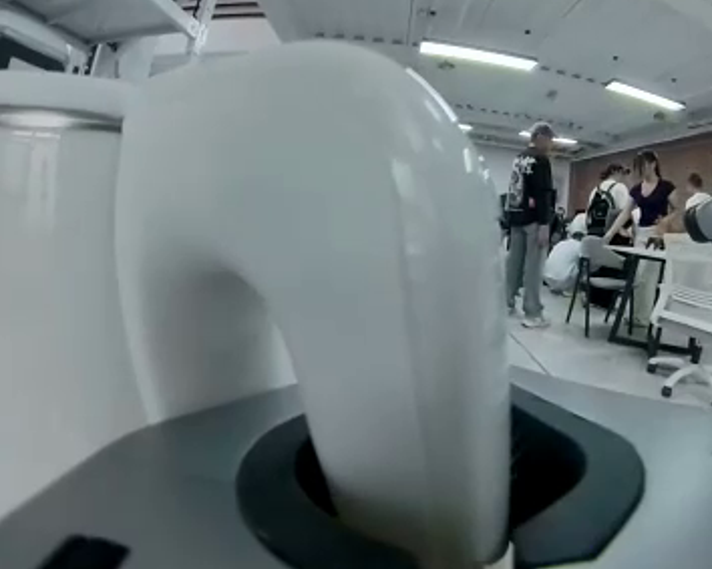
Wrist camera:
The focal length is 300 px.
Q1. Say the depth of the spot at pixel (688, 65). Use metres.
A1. 1.45

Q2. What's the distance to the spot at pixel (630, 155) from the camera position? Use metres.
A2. 3.38

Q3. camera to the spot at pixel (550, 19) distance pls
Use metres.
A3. 1.74

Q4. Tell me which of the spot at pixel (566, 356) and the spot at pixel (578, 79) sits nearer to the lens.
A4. spot at pixel (566, 356)

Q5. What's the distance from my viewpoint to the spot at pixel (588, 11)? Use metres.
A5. 1.44

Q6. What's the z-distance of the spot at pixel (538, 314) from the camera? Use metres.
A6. 2.56

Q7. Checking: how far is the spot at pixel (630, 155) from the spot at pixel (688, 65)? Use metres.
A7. 2.15

